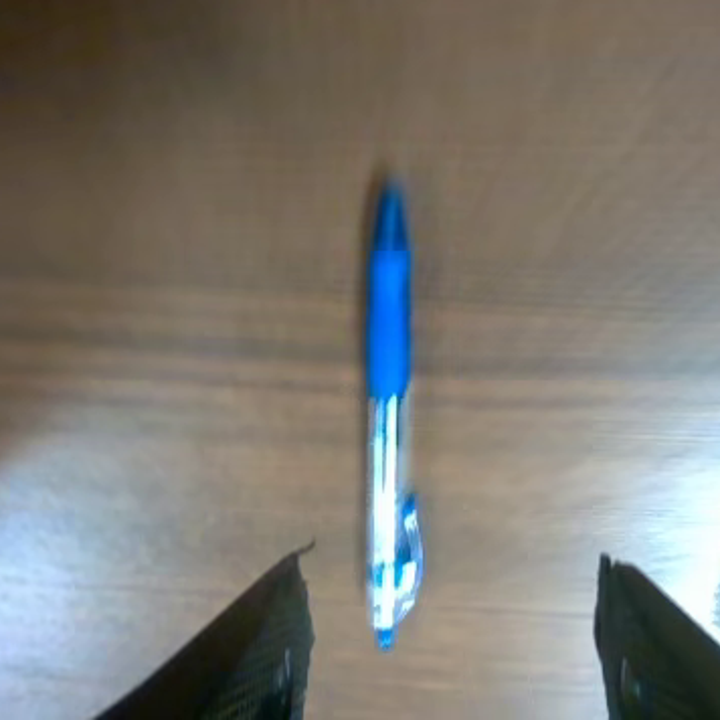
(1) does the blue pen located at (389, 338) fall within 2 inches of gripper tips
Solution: No
